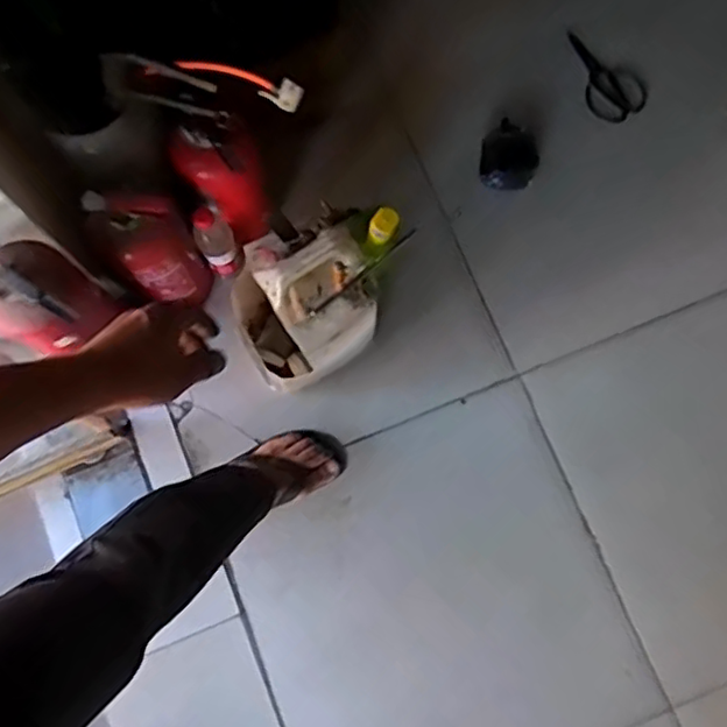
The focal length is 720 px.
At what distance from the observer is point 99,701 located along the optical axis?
669mm

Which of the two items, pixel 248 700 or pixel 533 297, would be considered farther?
pixel 533 297

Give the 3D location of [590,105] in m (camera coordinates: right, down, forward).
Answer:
(0.434, -0.494, 1.378)

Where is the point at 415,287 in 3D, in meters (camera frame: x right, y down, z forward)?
(0.095, -0.139, 1.314)

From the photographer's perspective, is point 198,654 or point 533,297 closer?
point 198,654

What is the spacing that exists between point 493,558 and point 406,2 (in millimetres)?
1061

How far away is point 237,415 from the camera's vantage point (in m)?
1.278

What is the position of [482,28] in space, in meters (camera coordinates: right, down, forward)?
(0.231, -0.648, 1.393)

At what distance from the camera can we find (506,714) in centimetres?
121.6

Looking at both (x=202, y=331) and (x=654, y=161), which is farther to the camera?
(x=654, y=161)

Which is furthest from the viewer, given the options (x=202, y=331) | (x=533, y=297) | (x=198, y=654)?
(x=533, y=297)

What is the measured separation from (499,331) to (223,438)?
0.528 meters

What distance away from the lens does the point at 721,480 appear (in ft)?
4.220

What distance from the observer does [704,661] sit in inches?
46.78

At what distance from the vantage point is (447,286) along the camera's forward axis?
1.322 meters

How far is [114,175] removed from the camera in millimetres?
1019

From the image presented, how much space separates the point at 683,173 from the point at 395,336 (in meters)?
0.640

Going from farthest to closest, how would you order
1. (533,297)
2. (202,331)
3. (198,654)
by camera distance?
1. (533,297)
2. (198,654)
3. (202,331)

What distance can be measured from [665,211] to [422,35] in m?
0.572

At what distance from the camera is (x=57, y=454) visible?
116.8 cm

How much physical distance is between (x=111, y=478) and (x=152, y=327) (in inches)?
29.92

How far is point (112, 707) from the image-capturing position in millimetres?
1130

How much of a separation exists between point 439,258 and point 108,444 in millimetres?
672
